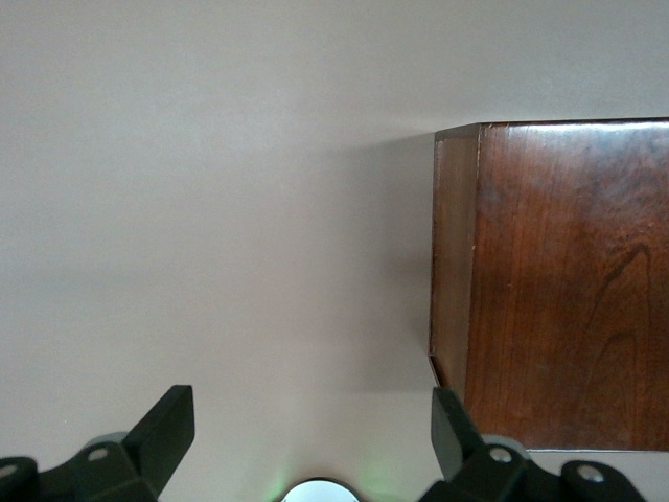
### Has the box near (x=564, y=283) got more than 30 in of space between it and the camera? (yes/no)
No.

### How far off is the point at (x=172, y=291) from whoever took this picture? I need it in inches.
Around 25.3 in.

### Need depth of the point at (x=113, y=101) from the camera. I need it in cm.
Around 57.4 cm.

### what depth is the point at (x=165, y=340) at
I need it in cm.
Around 66.5 cm.

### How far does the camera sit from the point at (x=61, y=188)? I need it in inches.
Around 24.0 in.

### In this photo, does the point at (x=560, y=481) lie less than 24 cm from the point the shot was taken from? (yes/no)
Yes.

